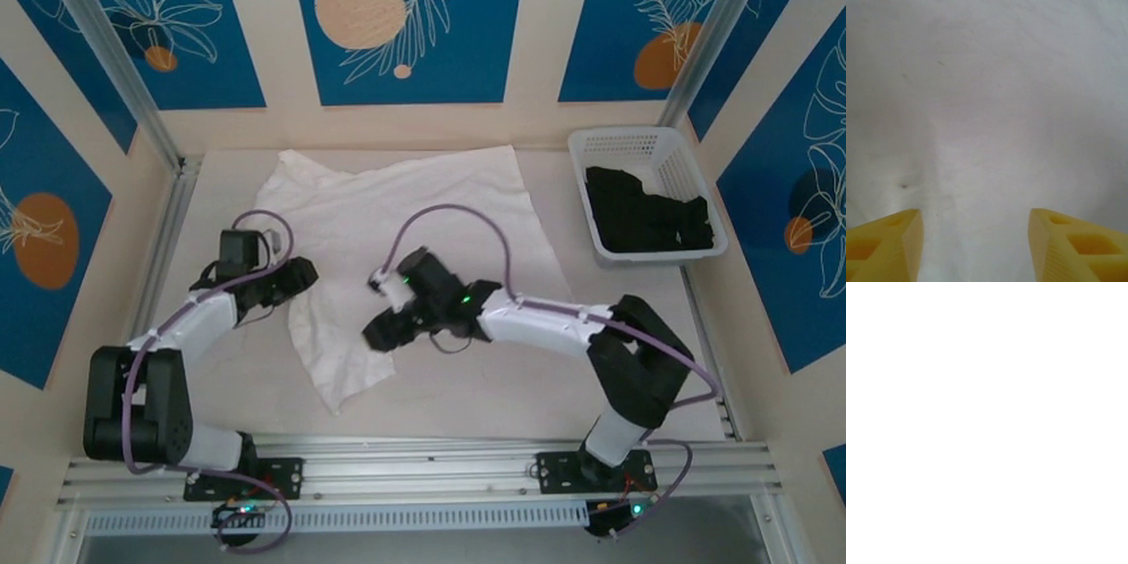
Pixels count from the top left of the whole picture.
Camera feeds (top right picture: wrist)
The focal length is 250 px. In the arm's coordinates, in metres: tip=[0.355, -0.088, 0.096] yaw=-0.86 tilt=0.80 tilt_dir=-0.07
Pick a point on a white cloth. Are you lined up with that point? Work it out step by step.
White cloth: pixel (978, 102)
Where the gripper would land if it went straight down: (903, 193)
Offset right in the image ≈ 0.057 m
Offset up in the image ≈ 0.062 m
Image right, in the arm's axes = (cos(yaw), sin(yaw)) = (cos(-0.86), sin(-0.86)) = (0.652, -0.758)
Image up, in the arm's axes = (-sin(yaw), cos(yaw)) = (0.758, 0.652)
Move = offset right × image right + offset up × image up = 0.057 × (0.652, -0.758) + 0.062 × (0.758, 0.652) = (0.084, -0.003) m
Target = tip + move = (0.355, -0.088) + (0.084, -0.003) = (0.439, -0.091) m
Length of the move = √(0.084² + (-0.003)²) = 0.084 m
Lined up (within 0.02 m)? 0.084 ≥ 0.02, so no
